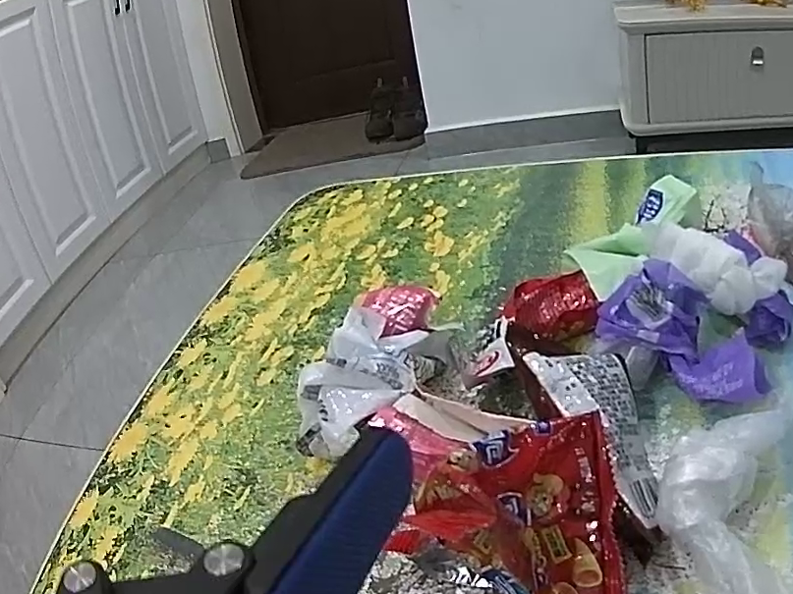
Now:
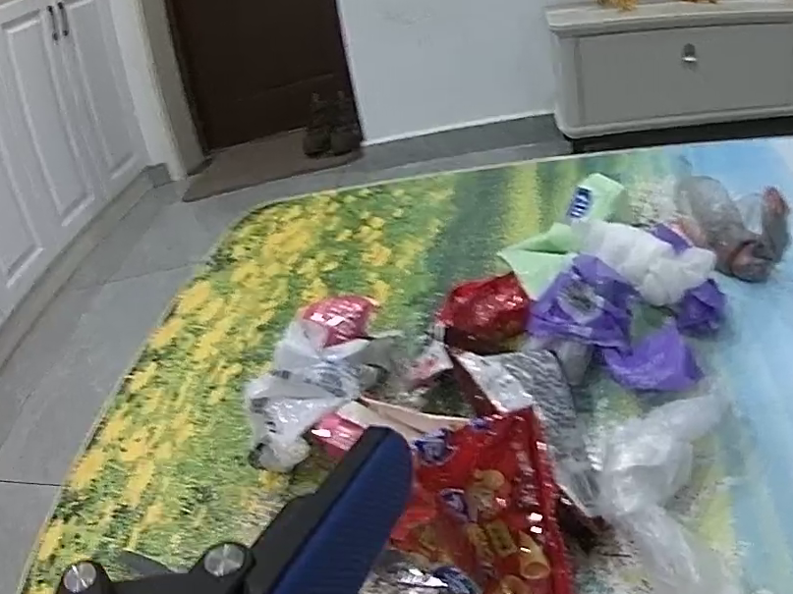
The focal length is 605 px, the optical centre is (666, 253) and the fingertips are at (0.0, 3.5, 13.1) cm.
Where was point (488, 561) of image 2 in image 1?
[541, 566]
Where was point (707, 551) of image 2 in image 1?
[764, 567]
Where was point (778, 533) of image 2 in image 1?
out of view
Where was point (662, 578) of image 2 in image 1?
out of view
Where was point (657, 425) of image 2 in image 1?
[723, 438]
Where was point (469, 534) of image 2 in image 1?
[525, 539]
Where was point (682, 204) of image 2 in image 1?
[753, 211]
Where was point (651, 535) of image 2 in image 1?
[711, 550]
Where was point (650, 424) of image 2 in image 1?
[715, 436]
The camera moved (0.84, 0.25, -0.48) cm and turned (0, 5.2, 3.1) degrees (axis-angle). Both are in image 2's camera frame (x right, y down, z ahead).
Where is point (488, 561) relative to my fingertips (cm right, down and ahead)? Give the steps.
Same point in image 1: (541, 566)
Lens distortion: too large to triangulate
Estimated depth ≈ 18.8 cm
Right of the camera ≈ -6.3 cm
Down from the camera ≈ 10.9 cm
Offset = (right, down, depth) - fingertips = (-6.3, 10.9, 18.8) - (0.0, 3.5, 13.1) = (-6.3, 7.4, 5.7) cm
Is that point where the fingertips would close? no
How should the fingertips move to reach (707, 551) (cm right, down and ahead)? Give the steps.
Same point in image 1: (764, 567)
Lens distortion: too large to triangulate
Estimated depth ≈ 19.0 cm
Right of the camera ≈ 1.4 cm
Down from the camera ≈ 10.3 cm
Offset = (right, down, depth) - fingertips = (1.4, 10.3, 19.0) - (0.0, 3.5, 13.1) = (1.4, 6.8, 5.9) cm
Is that point where the fingertips would close? no
